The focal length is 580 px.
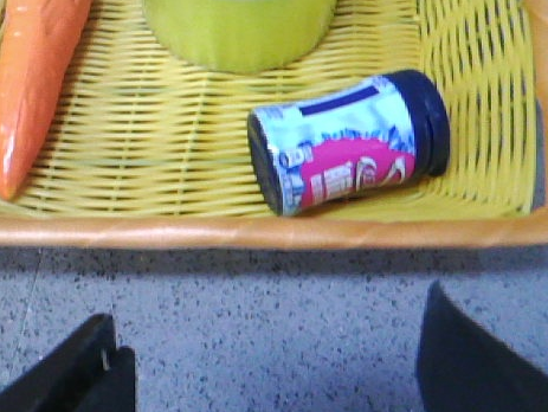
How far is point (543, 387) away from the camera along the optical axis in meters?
0.083

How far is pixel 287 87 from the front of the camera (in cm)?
30.7

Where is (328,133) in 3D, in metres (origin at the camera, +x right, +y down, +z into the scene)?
(0.022, -0.029, 0.235)

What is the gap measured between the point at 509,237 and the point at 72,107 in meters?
0.214

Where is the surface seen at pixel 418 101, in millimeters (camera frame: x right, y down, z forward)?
(59, -43, 241)

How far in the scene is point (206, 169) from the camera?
11.09 inches

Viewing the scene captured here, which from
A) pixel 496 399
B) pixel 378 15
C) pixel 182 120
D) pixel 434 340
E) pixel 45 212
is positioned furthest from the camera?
pixel 378 15

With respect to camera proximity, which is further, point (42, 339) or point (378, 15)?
point (378, 15)

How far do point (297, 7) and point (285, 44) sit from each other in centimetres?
2.3

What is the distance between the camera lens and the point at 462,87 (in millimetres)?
279

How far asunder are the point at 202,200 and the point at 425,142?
10.4 centimetres

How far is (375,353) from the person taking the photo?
250 millimetres

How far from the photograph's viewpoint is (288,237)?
0.203m

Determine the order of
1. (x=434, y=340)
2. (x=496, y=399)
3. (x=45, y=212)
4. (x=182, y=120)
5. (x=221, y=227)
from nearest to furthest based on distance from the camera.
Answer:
1. (x=496, y=399)
2. (x=434, y=340)
3. (x=221, y=227)
4. (x=45, y=212)
5. (x=182, y=120)

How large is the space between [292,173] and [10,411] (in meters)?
0.163

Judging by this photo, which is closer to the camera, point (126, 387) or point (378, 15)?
point (126, 387)

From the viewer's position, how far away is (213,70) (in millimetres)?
311

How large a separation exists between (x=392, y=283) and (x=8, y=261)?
0.572 feet

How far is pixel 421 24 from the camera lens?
1.063ft

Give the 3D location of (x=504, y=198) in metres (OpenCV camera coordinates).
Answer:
(0.091, -0.003, 0.234)

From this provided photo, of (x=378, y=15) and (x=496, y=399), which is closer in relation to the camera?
(x=496, y=399)

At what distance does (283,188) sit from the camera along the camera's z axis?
0.763 feet
